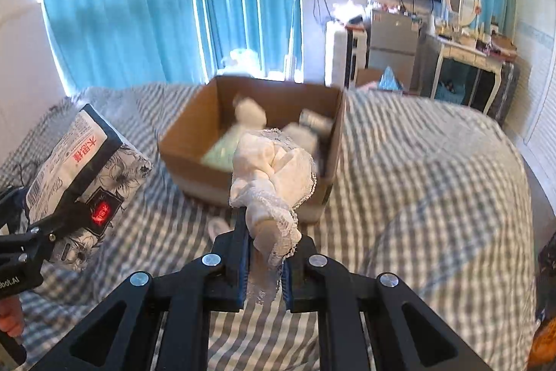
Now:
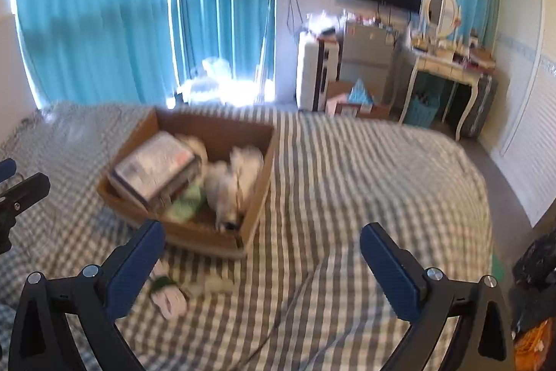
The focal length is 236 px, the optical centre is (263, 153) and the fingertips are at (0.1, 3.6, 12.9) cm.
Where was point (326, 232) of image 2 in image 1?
[394, 193]
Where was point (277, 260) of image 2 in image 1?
[350, 223]
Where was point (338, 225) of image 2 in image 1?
[404, 185]
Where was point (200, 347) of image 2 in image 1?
[278, 320]
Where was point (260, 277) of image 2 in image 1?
[335, 240]
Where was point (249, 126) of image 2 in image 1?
[315, 88]
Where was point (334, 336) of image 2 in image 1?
[417, 290]
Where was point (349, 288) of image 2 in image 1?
[424, 241]
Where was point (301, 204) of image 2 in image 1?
[365, 168]
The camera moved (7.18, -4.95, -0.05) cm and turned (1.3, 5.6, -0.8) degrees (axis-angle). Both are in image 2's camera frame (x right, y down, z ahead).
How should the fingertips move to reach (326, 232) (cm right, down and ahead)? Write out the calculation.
In image 1: (394, 193)
Lens distortion: too large to triangulate
Depth ≈ 33.2 cm
Right of the camera ≈ 9.5 cm
Down from the camera ≈ 11.8 cm
Offset = (right, down, depth) − fingertips = (9.5, 11.8, 33.2) − (0.1, 3.6, 12.9) = (9.4, 8.2, 20.3) cm
Is that point where the fingertips would close? no
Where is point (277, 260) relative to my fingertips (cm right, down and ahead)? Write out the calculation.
In image 1: (350, 223)
Lens distortion: too large to triangulate
Depth ≈ 31.8 cm
Right of the camera ≈ 2.0 cm
Down from the camera ≈ 15.5 cm
Offset = (right, down, depth) − fingertips = (2.0, 15.5, 31.8) − (0.1, 3.6, 12.9) = (1.9, 11.9, 18.9) cm
Is that point where the fingertips would close? no
